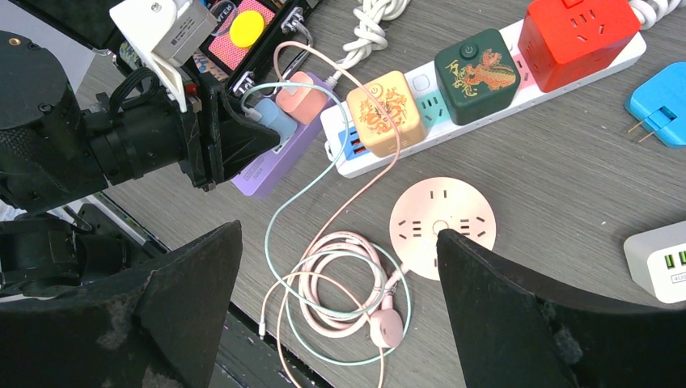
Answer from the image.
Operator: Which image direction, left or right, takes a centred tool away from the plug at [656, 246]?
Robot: left
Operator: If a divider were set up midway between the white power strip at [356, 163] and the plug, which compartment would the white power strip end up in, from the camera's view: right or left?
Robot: left
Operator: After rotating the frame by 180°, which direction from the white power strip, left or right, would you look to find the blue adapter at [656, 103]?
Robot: left
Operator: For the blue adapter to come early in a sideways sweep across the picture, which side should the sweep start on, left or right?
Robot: right
